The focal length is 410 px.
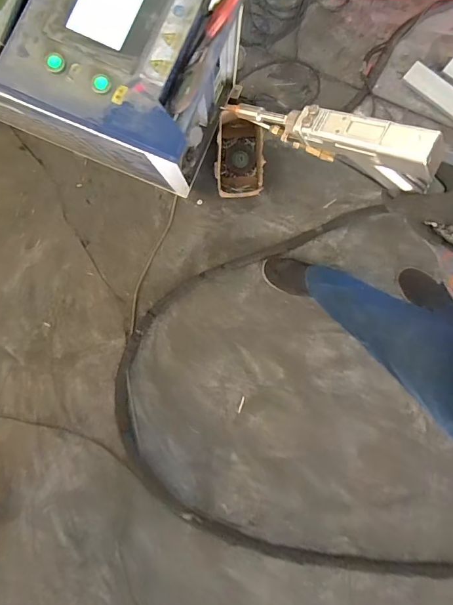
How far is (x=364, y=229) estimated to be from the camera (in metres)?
1.226

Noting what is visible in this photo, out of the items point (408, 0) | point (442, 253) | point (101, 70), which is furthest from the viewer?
point (408, 0)

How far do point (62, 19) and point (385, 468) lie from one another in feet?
4.397

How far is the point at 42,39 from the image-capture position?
1.638ft

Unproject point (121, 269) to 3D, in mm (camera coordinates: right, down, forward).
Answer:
(-324, -129, 1258)

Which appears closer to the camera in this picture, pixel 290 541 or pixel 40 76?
pixel 40 76

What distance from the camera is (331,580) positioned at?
53.56 inches

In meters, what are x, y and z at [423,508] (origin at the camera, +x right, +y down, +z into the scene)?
(0.509, 0.479, 1.312)

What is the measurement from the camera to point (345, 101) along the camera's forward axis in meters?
1.161

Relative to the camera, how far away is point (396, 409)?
1.297 metres

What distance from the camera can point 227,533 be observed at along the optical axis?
4.370 ft

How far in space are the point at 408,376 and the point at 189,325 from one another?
26.97 inches

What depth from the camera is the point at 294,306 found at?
1.269 m

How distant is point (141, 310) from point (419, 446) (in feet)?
2.809

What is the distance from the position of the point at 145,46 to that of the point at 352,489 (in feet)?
4.043

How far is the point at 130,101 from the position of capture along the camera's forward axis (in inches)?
21.69

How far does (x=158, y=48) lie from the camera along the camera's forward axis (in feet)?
1.762

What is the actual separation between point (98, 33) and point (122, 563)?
4.411 feet

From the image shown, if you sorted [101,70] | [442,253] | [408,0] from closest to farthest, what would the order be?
[442,253]
[101,70]
[408,0]

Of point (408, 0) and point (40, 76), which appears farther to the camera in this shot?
point (408, 0)

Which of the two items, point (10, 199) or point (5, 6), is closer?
point (5, 6)

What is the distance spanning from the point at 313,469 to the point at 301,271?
53.3cm

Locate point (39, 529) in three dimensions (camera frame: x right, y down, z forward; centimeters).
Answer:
(-52.0, 56.1, 132.8)
